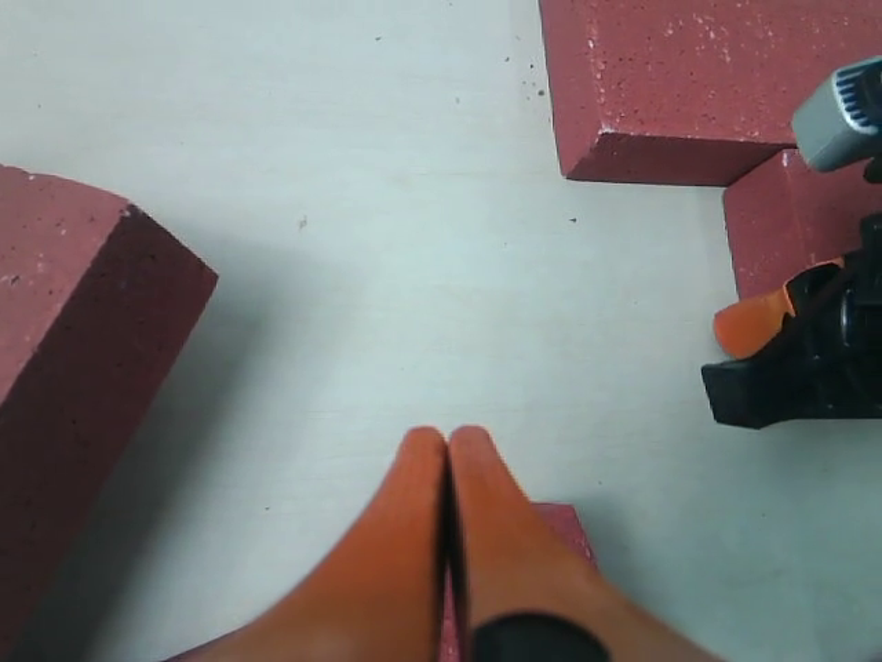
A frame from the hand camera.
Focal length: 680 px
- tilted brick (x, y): (69,357)
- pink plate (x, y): No pink plate in view
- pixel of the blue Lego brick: Can't see any blue Lego brick
